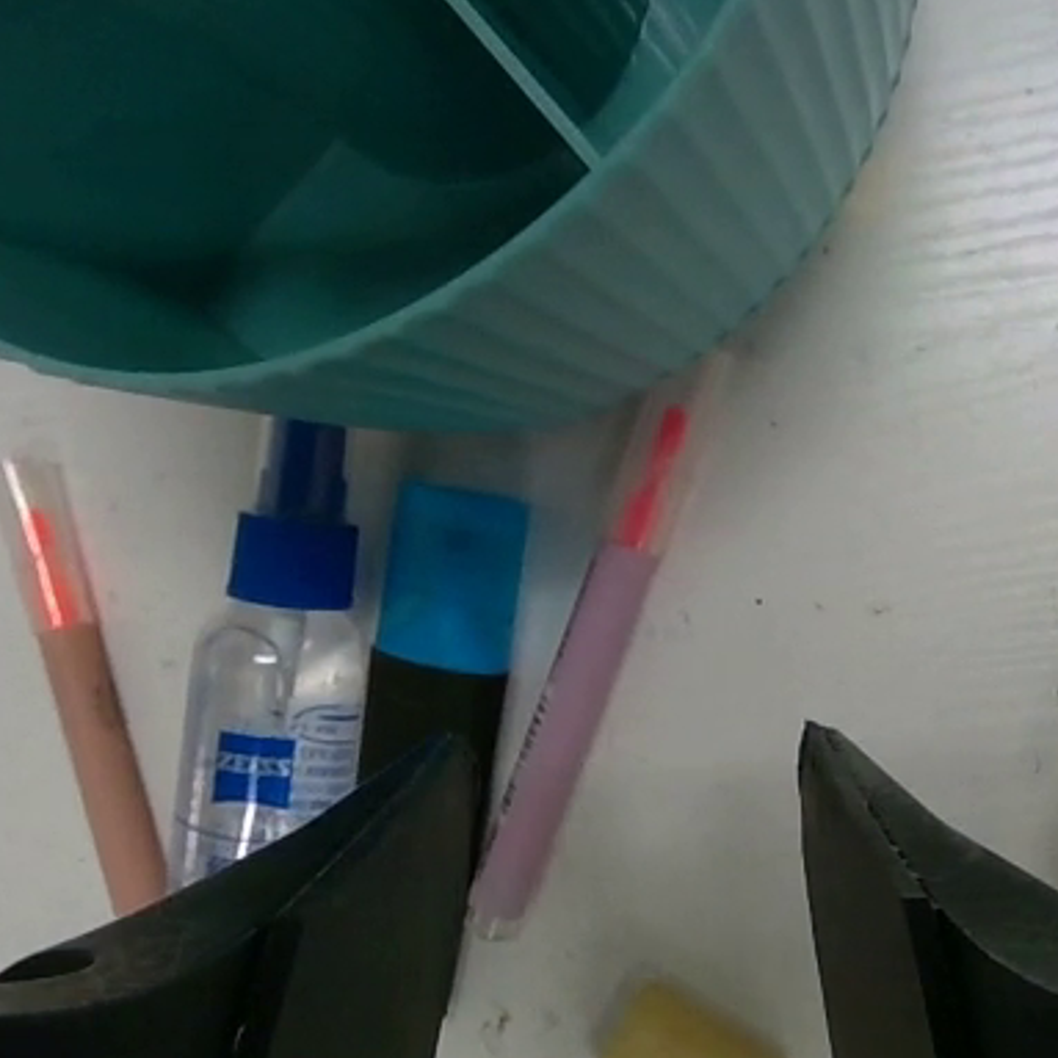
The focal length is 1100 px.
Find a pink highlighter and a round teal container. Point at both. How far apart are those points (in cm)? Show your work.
Pink highlighter: at (678, 421), depth ~ 19.5 cm
Round teal container: at (382, 186), depth ~ 18.3 cm
Difference across the image ~ 6.2 cm
Depth difference = 19.5 - 18.3 = 1.2 cm
Total distance = sqrt(difference across the image**2 + depth difference**2) = sqrt(6.2**2 + 1.2**2) = 6.3 cm
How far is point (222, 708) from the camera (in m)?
0.198
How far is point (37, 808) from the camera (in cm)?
24.5
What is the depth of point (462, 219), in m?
0.181
